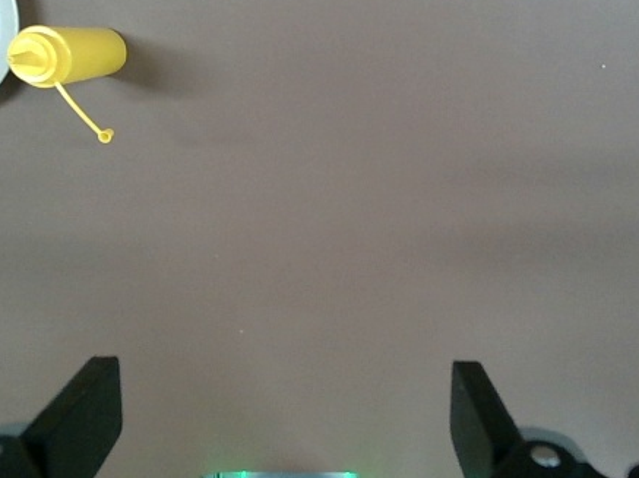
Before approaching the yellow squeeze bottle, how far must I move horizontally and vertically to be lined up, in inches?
7.8 inches left and 4.5 inches up should do it.
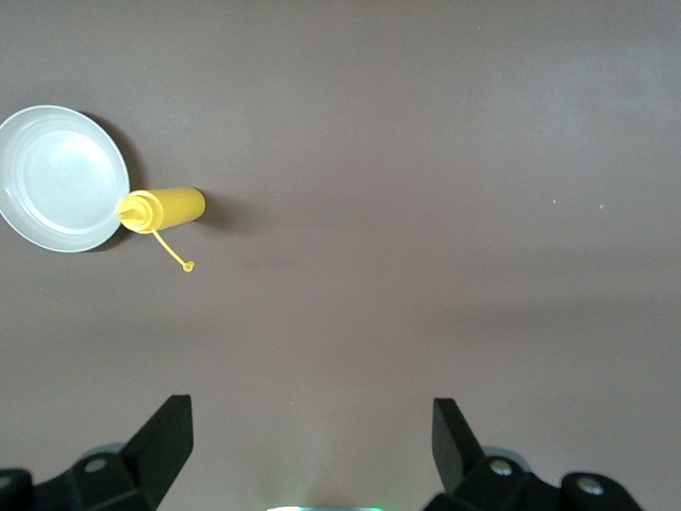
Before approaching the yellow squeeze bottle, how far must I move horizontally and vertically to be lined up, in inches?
7.6 inches left and 3.0 inches up should do it.
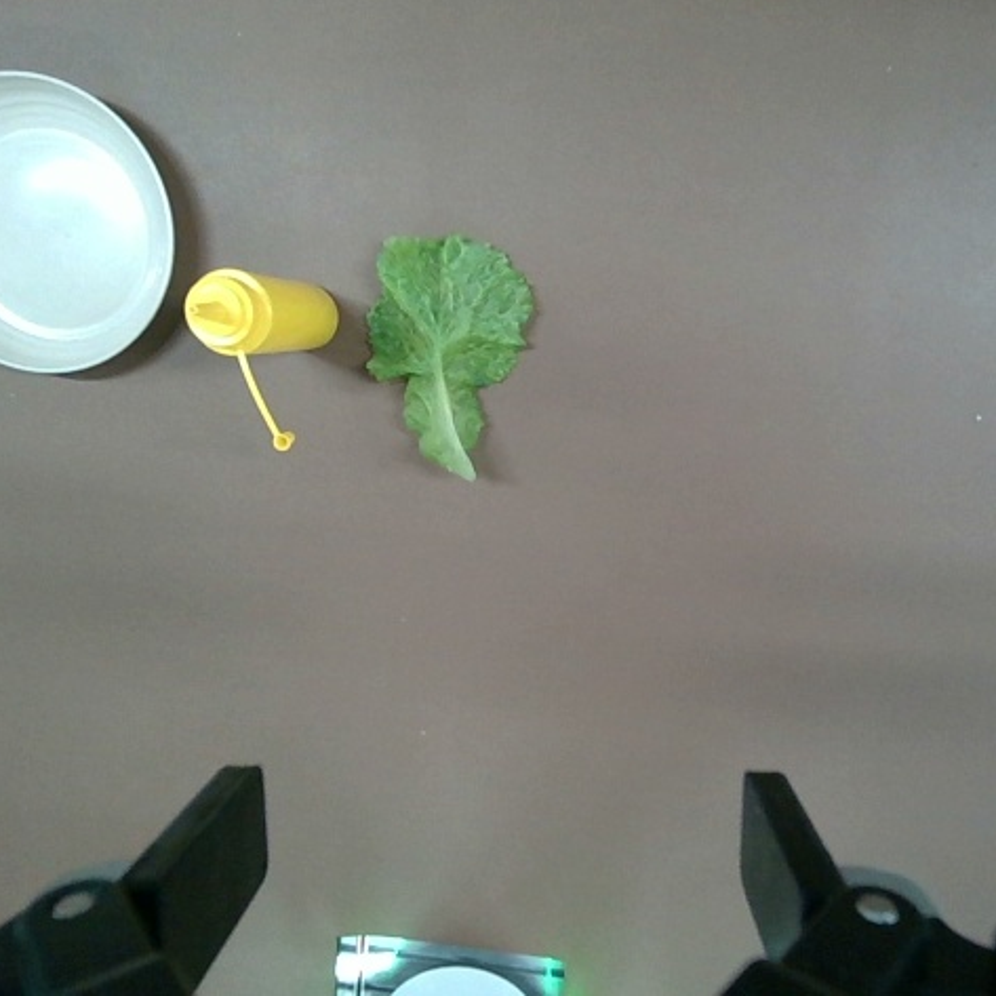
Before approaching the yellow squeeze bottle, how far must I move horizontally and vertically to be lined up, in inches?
6.4 inches left and 5.0 inches up should do it.
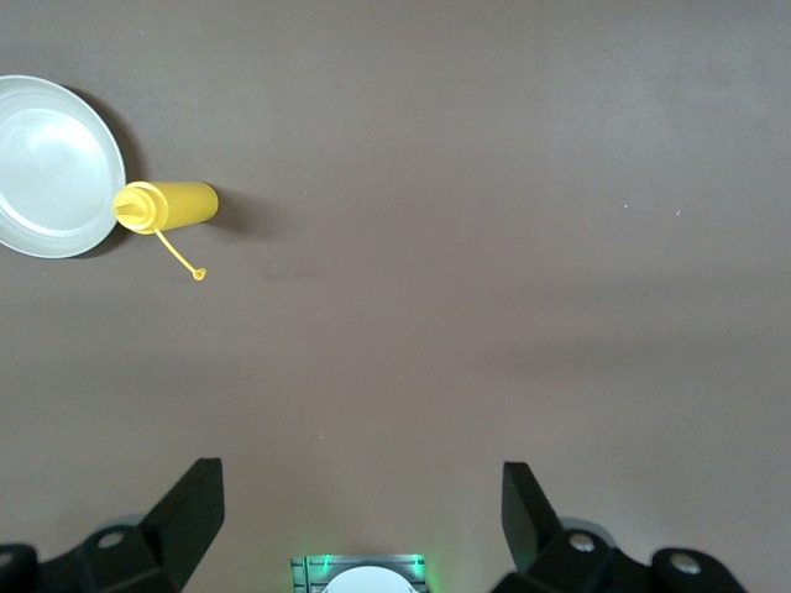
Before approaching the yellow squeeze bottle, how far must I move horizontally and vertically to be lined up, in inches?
8.2 inches left and 4.3 inches up should do it.
